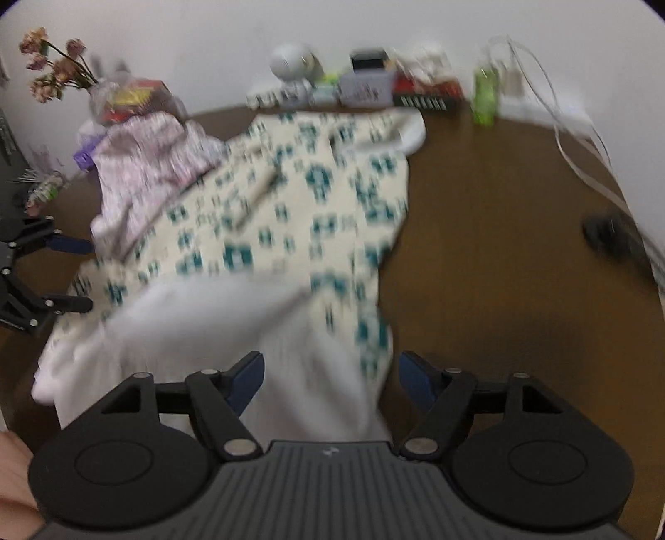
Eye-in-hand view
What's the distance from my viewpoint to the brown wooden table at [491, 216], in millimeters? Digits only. 254
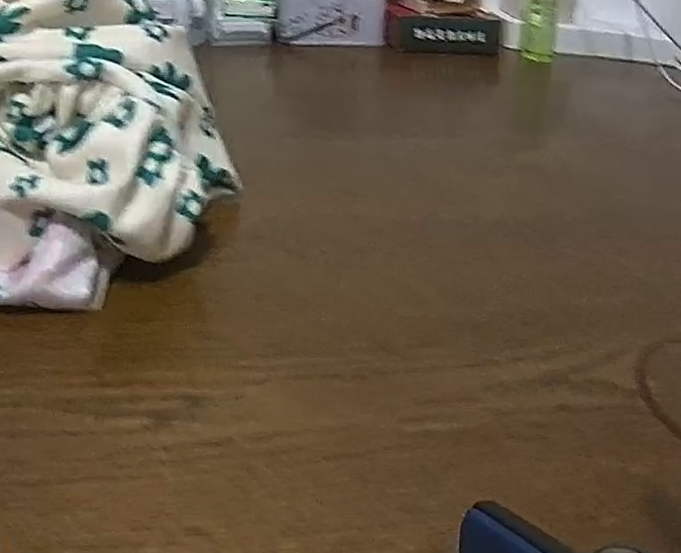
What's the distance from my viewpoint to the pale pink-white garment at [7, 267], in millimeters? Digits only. 271
